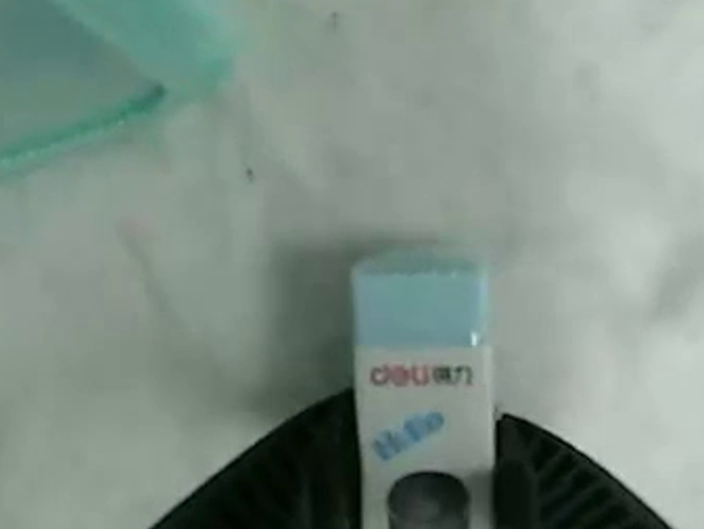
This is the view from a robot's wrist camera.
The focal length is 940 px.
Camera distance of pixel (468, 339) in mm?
121 millimetres
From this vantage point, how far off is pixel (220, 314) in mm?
159 millimetres
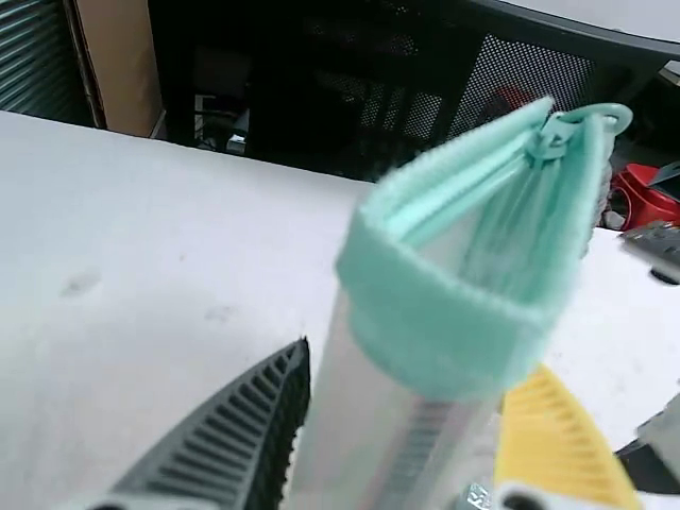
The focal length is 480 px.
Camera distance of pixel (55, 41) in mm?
812 millimetres
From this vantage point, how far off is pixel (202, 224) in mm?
377 millimetres
